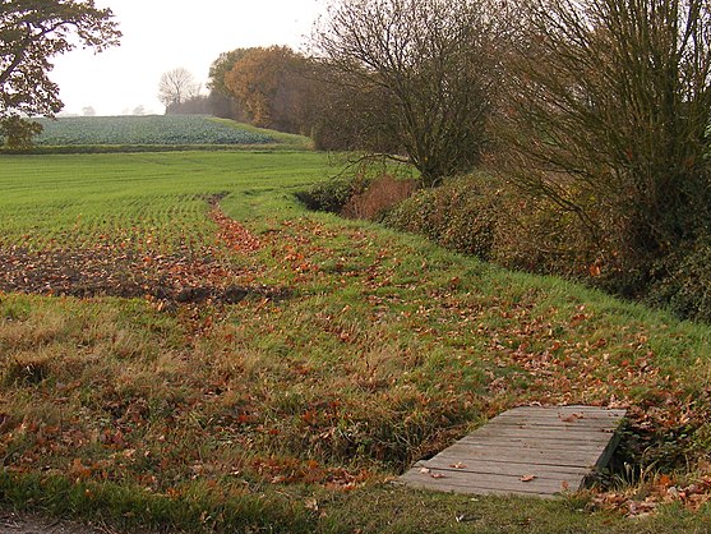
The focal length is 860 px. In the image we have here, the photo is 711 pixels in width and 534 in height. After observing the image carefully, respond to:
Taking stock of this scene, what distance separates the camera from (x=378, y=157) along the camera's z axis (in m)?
28.5

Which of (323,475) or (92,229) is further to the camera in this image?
(92,229)

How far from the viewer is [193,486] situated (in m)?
5.16

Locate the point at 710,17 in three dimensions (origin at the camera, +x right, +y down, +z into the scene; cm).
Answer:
(594, -418, 1430)

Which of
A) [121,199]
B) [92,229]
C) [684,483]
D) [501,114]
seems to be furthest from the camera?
[121,199]

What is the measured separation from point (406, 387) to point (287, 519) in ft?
13.4

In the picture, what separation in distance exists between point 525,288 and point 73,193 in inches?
1011

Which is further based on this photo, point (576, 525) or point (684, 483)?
point (684, 483)

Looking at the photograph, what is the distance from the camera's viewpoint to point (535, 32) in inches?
617

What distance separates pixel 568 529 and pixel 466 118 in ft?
73.3

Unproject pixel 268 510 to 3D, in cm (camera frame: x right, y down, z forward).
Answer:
(-48, 134, 480)

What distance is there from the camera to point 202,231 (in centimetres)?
2375

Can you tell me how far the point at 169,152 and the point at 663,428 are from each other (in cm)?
6011

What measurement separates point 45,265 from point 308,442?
11424 mm

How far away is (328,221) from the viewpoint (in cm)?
2499

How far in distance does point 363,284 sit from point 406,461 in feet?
25.8

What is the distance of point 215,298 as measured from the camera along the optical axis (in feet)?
43.7

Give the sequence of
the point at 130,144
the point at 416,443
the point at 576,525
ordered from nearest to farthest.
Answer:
the point at 576,525 < the point at 416,443 < the point at 130,144

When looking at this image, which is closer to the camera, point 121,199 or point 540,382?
point 540,382

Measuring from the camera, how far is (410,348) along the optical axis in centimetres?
1080

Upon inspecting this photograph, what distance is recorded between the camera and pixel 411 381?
30.4 ft

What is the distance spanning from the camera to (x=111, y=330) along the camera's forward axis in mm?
10080

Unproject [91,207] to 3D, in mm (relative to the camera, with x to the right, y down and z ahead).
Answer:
(-9362, -2104, 30319)
